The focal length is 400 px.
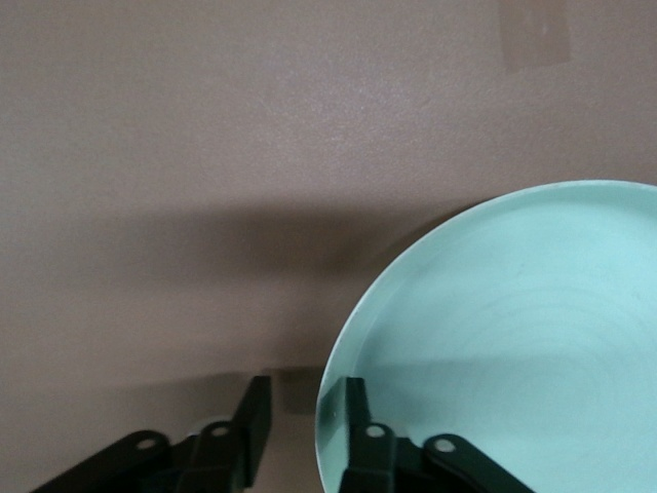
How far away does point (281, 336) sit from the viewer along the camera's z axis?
0.510 ft

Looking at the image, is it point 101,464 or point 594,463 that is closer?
point 101,464

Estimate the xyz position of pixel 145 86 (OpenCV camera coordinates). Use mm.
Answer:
(-66, -58, 139)

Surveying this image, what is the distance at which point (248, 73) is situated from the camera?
0.453 feet

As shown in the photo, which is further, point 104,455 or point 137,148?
point 137,148

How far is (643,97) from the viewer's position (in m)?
0.138

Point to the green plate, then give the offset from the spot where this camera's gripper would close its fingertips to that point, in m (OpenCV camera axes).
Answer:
(513, 329), offset (0.080, -0.032, -0.012)

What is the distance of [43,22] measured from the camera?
13.6 cm

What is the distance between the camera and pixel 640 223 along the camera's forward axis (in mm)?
142

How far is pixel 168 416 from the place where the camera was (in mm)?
162

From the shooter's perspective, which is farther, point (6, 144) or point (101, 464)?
point (6, 144)

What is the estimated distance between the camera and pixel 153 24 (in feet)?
0.445

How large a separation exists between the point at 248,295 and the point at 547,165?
120mm

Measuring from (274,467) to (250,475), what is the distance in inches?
1.41

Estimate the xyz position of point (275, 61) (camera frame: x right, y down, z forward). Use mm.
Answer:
(-19, -66, 137)

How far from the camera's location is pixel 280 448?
0.165m

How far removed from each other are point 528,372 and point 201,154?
150 mm

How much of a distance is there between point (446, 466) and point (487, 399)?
0.065m
